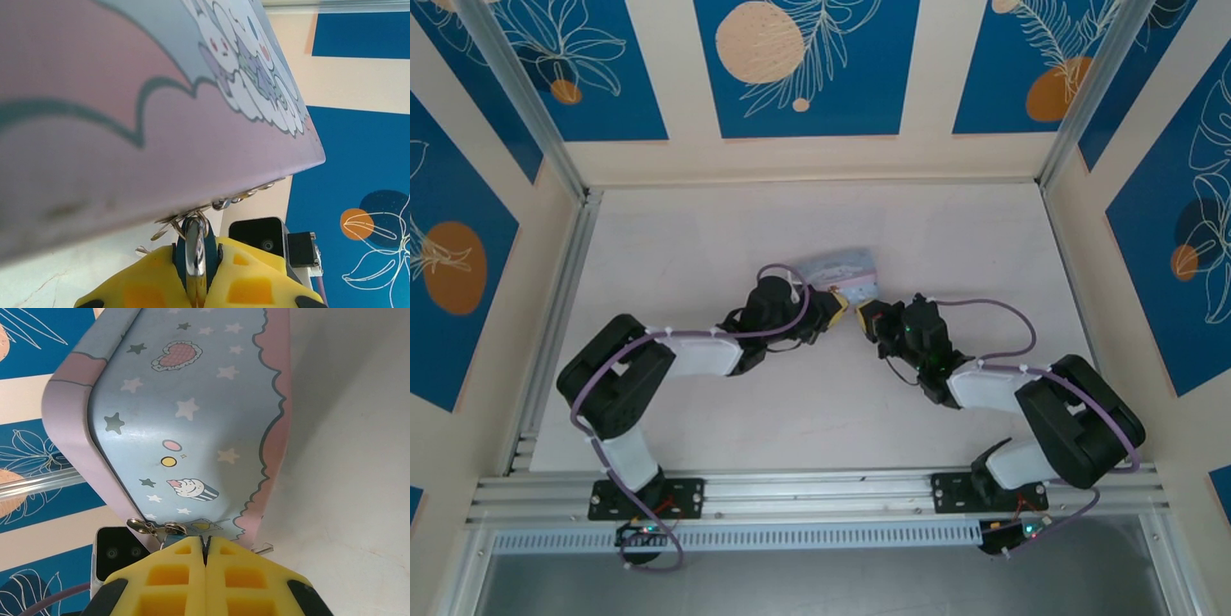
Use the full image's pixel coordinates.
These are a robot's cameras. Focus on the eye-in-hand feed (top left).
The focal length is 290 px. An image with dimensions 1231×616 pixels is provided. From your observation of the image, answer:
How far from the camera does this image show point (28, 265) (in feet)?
0.529

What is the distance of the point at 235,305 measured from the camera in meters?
0.060

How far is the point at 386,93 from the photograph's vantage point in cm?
58.7

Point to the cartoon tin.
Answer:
[106, 92]

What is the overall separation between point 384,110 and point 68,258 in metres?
0.618

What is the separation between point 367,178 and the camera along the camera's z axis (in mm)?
577

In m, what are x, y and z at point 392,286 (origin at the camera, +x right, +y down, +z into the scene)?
(0.347, 0.246, 0.543)

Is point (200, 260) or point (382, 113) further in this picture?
point (382, 113)

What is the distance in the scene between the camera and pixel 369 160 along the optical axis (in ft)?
1.905

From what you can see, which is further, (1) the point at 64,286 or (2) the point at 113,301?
(1) the point at 64,286

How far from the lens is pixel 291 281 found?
0.070 metres

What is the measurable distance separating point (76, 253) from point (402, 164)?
0.597 metres

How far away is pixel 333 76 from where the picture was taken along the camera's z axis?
620 mm

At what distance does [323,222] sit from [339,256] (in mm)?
70

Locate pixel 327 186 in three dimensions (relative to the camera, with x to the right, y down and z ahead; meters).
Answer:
(0.250, 0.067, 0.596)

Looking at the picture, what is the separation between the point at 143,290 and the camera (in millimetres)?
69

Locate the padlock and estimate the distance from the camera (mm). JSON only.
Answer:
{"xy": [208, 253], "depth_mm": 79}

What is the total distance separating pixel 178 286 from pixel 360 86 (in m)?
0.648

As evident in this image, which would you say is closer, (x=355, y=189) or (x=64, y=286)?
(x=64, y=286)
